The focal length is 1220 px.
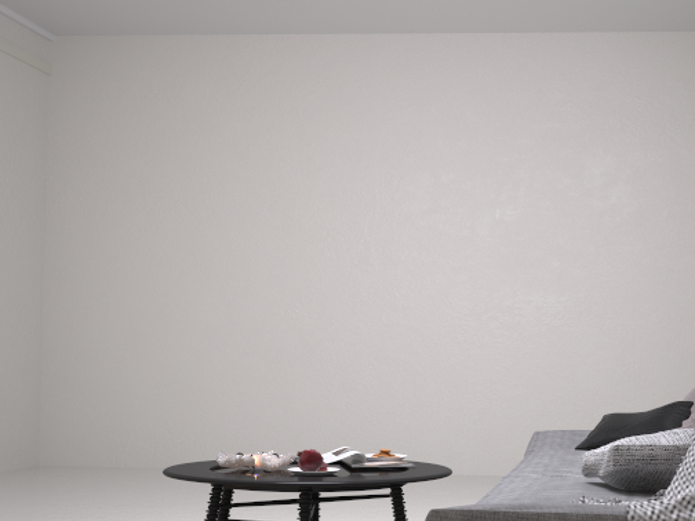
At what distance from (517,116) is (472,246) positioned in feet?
3.26

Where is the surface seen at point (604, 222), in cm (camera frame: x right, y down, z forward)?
(183, -28, 864)

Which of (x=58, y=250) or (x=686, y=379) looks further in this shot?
(x=58, y=250)

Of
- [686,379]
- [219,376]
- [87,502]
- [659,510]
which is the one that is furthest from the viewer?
[219,376]

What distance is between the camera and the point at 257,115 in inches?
365

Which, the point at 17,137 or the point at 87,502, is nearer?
the point at 87,502

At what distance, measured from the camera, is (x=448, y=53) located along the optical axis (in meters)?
9.00

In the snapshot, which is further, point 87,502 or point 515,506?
point 87,502

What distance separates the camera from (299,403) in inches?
355

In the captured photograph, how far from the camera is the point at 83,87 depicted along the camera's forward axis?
9.60 metres

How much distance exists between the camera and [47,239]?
31.4 feet

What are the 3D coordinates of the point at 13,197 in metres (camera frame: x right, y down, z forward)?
(-2.33, -0.43, 9.11)

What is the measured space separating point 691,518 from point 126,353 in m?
7.34

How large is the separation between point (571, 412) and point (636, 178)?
5.73ft

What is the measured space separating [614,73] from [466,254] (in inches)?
66.2

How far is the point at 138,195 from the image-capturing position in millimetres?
9427

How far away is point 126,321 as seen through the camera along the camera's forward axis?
937 centimetres

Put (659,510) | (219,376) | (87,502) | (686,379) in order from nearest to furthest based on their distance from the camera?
(659,510)
(87,502)
(686,379)
(219,376)

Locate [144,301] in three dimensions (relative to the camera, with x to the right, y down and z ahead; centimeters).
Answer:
(-149, 31, 935)

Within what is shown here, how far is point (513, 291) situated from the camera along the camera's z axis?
28.7 feet

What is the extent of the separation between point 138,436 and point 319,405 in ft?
4.51

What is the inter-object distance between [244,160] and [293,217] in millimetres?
556

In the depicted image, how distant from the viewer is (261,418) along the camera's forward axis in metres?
9.09
